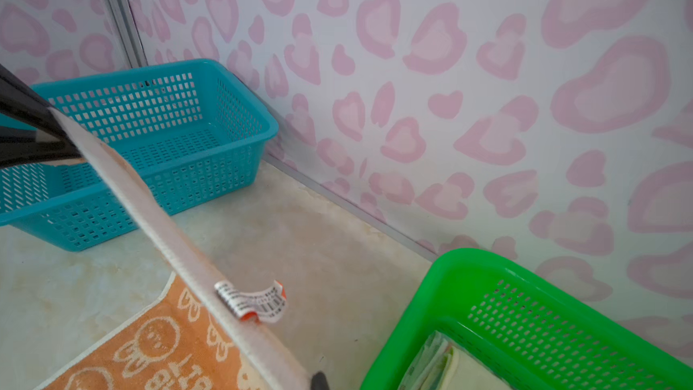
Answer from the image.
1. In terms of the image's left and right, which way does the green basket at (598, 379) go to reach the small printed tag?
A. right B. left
B
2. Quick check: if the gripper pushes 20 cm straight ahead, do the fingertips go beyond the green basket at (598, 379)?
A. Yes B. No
A
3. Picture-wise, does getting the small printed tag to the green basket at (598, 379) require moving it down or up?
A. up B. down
B
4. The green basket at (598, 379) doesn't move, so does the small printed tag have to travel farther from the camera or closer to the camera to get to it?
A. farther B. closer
A
